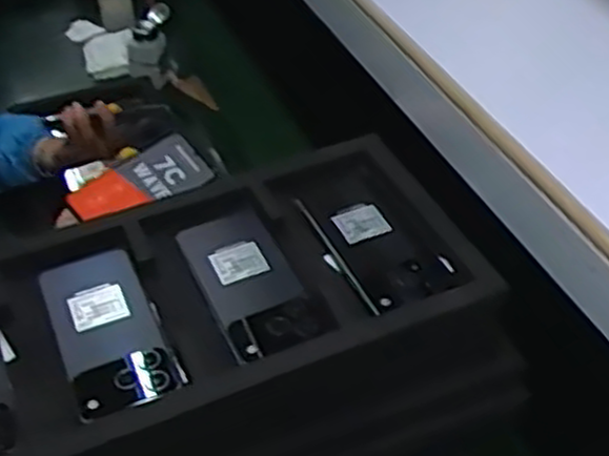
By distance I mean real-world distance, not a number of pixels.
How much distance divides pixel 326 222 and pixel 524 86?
1.792 feet

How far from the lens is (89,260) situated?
2.177 feet

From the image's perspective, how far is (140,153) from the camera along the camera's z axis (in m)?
0.907

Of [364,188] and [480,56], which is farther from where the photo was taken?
[480,56]

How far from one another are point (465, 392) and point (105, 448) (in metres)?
0.299

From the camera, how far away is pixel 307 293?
0.639 metres

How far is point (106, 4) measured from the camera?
4.255 ft

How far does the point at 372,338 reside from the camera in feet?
1.987

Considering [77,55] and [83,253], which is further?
[77,55]

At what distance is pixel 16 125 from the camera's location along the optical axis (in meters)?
1.010

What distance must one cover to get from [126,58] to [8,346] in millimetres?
705

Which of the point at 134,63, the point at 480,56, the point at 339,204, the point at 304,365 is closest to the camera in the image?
the point at 304,365

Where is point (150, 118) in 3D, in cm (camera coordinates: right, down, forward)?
(-17.3, -12.4, 93.5)

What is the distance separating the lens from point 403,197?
2.335 feet

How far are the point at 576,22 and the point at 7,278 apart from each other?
76.8 centimetres

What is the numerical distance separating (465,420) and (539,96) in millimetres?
575

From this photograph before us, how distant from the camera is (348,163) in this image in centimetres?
73.9

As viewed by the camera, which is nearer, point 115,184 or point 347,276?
point 347,276

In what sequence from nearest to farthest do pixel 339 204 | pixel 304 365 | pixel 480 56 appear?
pixel 304 365, pixel 339 204, pixel 480 56

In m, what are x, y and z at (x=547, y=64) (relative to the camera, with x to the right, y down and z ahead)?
(0.318, -0.214, 1.088)

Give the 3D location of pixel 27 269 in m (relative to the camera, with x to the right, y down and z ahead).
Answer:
(-0.219, 0.033, 0.657)

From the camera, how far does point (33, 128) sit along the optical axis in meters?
1.006

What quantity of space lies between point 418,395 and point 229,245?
19.4cm
